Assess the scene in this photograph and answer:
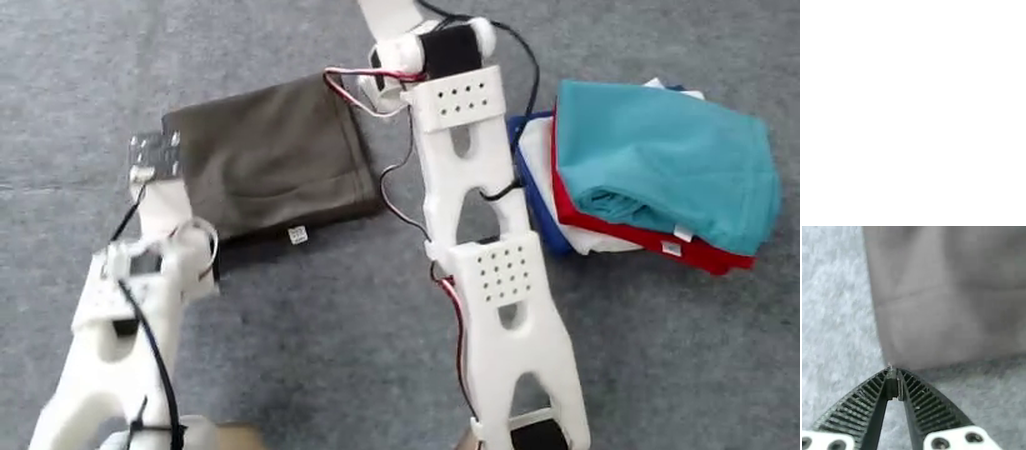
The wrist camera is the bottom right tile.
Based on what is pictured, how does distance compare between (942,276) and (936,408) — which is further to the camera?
(942,276)

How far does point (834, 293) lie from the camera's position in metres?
0.142

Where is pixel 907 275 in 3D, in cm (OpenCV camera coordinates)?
(-0.4, -4.0, 13.5)

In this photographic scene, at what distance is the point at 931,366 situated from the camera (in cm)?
13.6

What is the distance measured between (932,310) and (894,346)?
0.033 m

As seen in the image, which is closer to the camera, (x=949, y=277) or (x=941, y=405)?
(x=941, y=405)

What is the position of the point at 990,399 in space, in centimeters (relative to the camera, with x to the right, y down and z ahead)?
(5.0, 4.0, 14.3)

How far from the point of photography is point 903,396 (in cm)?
10.9

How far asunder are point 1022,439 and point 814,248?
0.620ft

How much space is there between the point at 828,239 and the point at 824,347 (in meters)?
0.074

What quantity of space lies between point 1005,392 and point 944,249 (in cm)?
10.1

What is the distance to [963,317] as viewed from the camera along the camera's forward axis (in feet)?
0.439

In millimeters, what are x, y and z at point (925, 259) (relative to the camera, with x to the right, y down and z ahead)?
(7, -50, 136)

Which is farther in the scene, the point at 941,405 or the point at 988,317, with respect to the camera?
the point at 988,317

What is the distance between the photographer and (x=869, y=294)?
0.143 meters

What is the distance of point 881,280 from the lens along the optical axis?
0.453 feet

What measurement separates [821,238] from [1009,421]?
175 mm

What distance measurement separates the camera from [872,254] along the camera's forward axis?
14.2 cm

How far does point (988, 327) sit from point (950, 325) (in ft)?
0.079

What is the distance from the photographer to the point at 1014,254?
0.452 feet

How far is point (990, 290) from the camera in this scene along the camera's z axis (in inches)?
5.32
